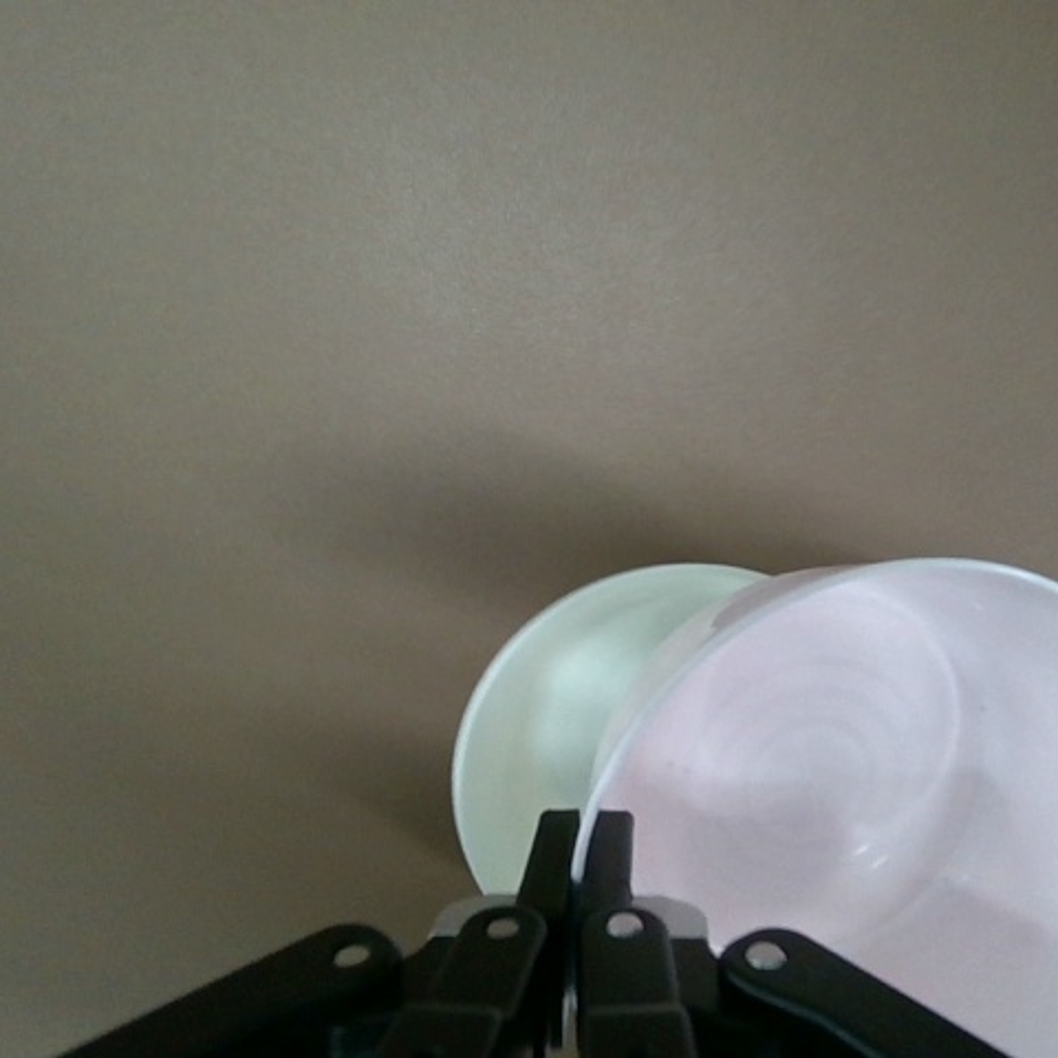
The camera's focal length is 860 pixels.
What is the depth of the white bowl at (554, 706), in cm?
22.8
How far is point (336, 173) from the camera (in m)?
0.233
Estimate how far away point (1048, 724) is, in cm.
18.4
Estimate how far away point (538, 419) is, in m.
0.245
